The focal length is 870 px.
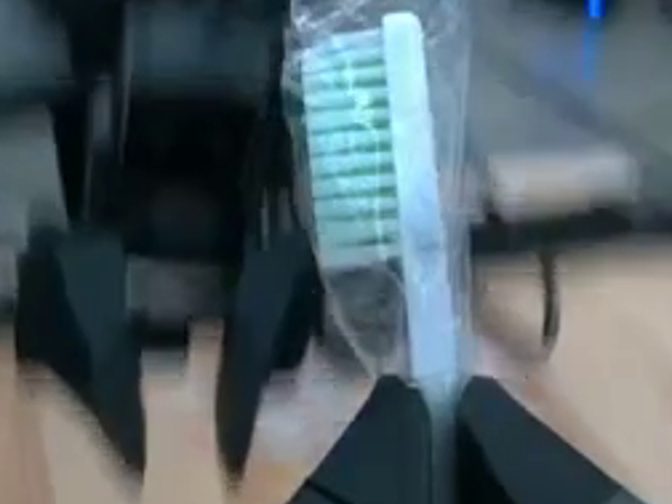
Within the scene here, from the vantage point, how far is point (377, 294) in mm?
121

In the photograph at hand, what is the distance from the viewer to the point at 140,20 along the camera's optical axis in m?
0.285

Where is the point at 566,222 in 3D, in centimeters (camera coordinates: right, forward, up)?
(19.1, 71.6, 2.4)

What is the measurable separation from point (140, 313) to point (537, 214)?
1.654 ft

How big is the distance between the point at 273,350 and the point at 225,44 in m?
0.100

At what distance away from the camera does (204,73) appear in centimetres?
27.1

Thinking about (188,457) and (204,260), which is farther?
(188,457)

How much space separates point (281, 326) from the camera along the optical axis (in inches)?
10.45

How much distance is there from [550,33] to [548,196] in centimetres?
401.4

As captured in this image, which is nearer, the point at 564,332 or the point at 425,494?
the point at 425,494

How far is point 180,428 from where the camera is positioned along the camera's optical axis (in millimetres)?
509

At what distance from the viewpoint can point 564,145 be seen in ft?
10.564

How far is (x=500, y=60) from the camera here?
13.578 feet

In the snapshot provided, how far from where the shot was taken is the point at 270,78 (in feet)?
0.909

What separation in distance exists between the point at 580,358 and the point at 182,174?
0.364m

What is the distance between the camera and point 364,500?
0.072 m

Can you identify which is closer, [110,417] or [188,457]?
[110,417]

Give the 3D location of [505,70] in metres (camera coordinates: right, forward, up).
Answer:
(0.778, 3.975, 0.830)

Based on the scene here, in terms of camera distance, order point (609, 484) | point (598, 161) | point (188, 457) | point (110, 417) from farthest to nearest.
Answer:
point (598, 161) > point (188, 457) > point (110, 417) > point (609, 484)

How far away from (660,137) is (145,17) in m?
3.286

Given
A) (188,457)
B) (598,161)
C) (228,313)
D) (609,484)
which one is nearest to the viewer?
(609,484)

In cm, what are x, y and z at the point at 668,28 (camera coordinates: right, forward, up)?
(177.8, 460.7, 119.7)

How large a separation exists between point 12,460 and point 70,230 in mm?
271
